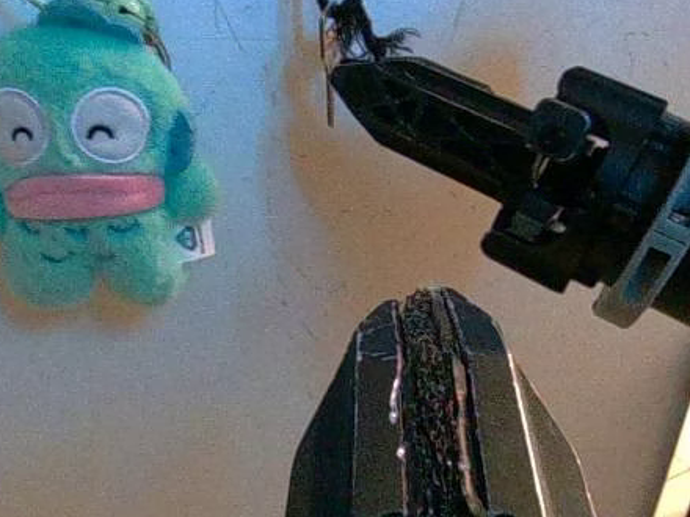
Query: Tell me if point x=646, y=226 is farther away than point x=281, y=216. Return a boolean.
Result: false
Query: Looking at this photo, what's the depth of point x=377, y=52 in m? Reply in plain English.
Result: In this image, the depth of point x=377, y=52 is roughly 0.213 meters.
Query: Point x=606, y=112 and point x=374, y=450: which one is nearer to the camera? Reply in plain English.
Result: Of the two, point x=606, y=112 and point x=374, y=450, the one nearest the camera is point x=374, y=450.
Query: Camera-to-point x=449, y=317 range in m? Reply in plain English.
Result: The camera is separated from point x=449, y=317 by 0.091 meters.
